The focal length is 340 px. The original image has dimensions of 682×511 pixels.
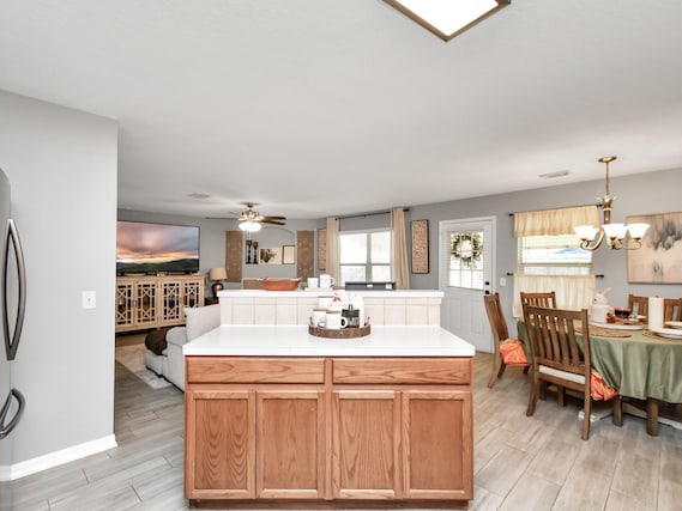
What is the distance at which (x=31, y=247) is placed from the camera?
2072 mm

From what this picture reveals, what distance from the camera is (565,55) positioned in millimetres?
1708

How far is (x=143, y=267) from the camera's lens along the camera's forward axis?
252 inches

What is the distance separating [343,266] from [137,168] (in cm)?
444

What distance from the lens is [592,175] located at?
13.1 feet

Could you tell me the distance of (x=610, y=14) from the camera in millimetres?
1431

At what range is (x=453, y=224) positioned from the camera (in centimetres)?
560

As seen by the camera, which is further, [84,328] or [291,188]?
[291,188]

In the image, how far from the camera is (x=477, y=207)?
5.29 metres

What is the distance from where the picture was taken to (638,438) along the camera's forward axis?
2594 mm

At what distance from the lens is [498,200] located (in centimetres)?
509

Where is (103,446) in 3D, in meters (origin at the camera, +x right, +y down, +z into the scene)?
(-1.62, 1.31, 2.32)

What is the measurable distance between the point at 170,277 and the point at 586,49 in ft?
21.8

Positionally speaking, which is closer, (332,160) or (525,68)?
(525,68)

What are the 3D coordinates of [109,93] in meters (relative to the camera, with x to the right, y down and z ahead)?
(-1.41, -0.98, 2.06)

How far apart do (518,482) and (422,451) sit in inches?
31.4

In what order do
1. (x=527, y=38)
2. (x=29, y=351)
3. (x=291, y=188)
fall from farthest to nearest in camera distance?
(x=291, y=188) → (x=29, y=351) → (x=527, y=38)

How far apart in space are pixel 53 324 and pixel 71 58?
1573 mm

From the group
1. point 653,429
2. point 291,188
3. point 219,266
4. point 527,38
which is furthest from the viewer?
point 219,266

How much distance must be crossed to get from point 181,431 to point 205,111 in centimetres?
240

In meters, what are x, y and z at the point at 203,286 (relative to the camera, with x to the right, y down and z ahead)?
(-2.79, 0.63, 6.89)

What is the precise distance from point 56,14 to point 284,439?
214cm

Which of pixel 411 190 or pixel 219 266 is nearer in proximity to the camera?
pixel 411 190
